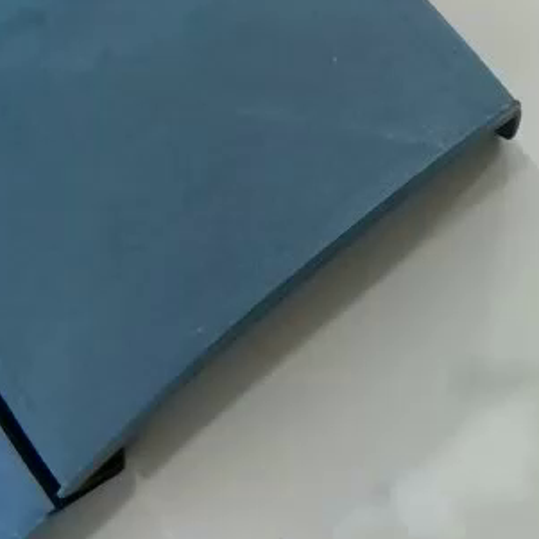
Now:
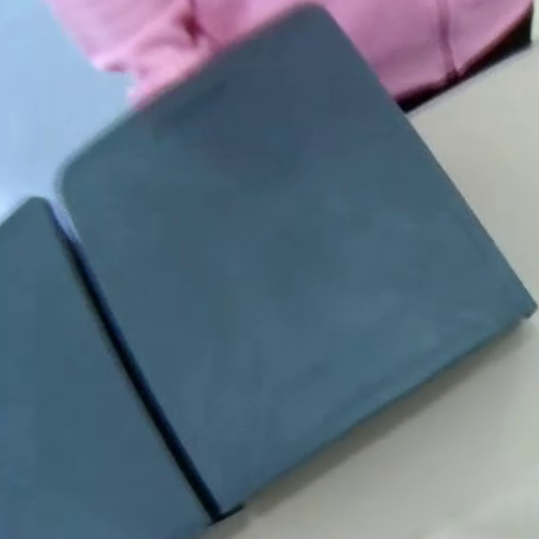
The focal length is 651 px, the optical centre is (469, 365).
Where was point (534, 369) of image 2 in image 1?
[529, 217]
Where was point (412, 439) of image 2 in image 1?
[347, 343]
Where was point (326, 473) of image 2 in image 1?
[230, 406]
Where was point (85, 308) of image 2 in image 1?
out of view
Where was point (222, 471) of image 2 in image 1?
[58, 431]
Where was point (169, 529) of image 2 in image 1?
[12, 518]
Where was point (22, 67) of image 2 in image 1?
out of view
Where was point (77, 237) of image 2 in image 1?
out of view
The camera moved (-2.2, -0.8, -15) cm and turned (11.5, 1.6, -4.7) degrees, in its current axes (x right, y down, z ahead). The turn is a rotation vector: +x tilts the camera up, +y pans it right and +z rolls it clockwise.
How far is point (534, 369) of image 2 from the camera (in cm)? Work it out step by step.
In image 1: (529, 217)
Lens distortion: small
Without the rotation = (529, 217) rotated by (-11.5, -1.6, 4.7) degrees = (516, 355)
Parallax in x = 516 - 534 = -18 px
Pixels from centre = 516 - 469 = 47 px
Depth = (focal length * move right - pixels from centre * move ahead) / parallax = (651 * (-2.2) - 47 * (-15)) / (-18) = (-1432.2 - (-705)) / (-18) = -727.2 / (-18) = 40.4 cm
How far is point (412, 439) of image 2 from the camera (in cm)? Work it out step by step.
In image 1: (347, 343)
Lens distortion: small
Without the rotation = (347, 343) rotated by (-11.5, -1.6, 4.7) degrees = (323, 464)
Parallax in x = 323 - 412 = -89 px
Pixels from centre = 323 - 469 = -146 px
Depth = (focal length * move right - pixels from centre * move ahead) / parallax = (651 * (-2.2) - (-146) * (-15)) / (-89) = (-1432.2 - 2190) / (-89) = -3622.2 / (-89) = 40.7 cm
